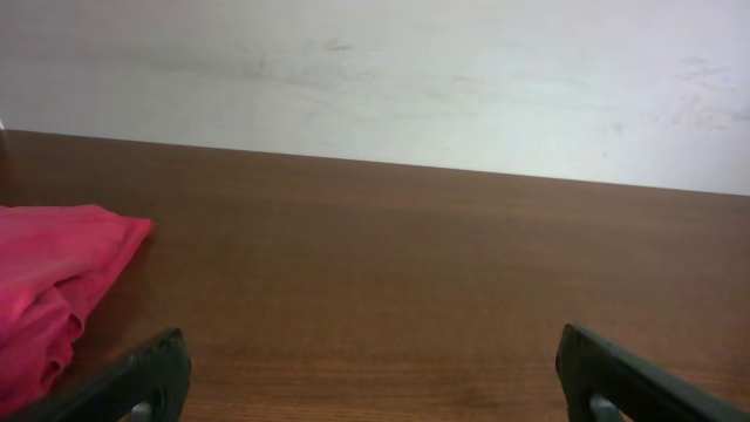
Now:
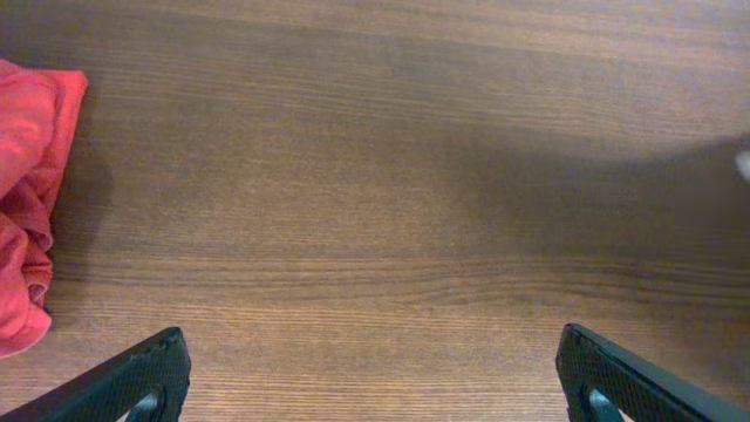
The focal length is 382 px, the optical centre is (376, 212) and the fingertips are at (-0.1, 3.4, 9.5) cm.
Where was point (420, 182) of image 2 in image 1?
[432, 302]
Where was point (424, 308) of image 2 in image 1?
[452, 411]
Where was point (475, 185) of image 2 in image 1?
[485, 305]
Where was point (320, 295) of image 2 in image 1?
[338, 395]
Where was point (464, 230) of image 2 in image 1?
[479, 340]
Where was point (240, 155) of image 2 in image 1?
[269, 279]
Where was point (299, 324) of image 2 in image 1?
out of view
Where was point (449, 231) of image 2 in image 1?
[464, 341]
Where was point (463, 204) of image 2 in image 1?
[474, 319]
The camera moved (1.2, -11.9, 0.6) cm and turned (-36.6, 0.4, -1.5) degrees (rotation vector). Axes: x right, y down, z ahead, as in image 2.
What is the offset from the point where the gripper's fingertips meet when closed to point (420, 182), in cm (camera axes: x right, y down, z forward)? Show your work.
In image 1: (432, 302)
Lens distortion: small
Without the rotation = (432, 302) rotated by (36.6, -0.4, 1.5) degrees = (433, 49)
Shift in y = 49 − 182 = -133 px
Pixels from centre = 49 − 212 = -163 px
Depth = (focal length × move down − pixels from centre × move ahead) / shift = (382 × (-11.9) − (-163) × 0.6) / (-133) = (-4545.8 − (-97.8)) / (-133) = -4448 / (-133) = 33.4 cm
Right of the camera = (x − centre x) × depth / focal length = (420 − 376) × 33.4 / 382 = 3.8 cm
Down from the camera = (y − centre y) × depth / focal length = (182 − 212) × 33.4 / 382 = -2.6 cm
From the fingertips = (right, down, depth) − fingertips = (3.8, -2.6, 33.4) − (-0.1, 3.4, 9.5) = (3.9, -6.0, 23.9) cm
Between the fingers? no
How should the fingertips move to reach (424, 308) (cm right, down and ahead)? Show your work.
In image 1: (452, 411)
Lens distortion: small
Without the rotation = (452, 411) rotated by (36.6, -0.4, 1.5) degrees = (440, 153)
Shift in y = 153 − 308 = -155 px
Pixels from centre = 153 − 212 = -59 px
Depth = (focal length × move down − pixels from centre × move ahead) / shift = (382 × (-11.9) − (-59) × 0.6) / (-155) = (-4545.8 − (-35.4)) / (-155) = -4510.4 / (-155) = 29.1 cm
Right of the camera = (x − centre x) × depth / focal length = (424 − 376) × 29.1 / 382 = 3.7 cm
Down from the camera = (y − centre y) × depth / focal length = (308 − 212) × 29.1 / 382 = 7.3 cm
From the fingertips = (right, down, depth) − fingertips = (3.7, 7.3, 29.1) − (-0.1, 3.4, 9.5) = (3.8, 3.9, 19.6) cm
Between the fingers? no
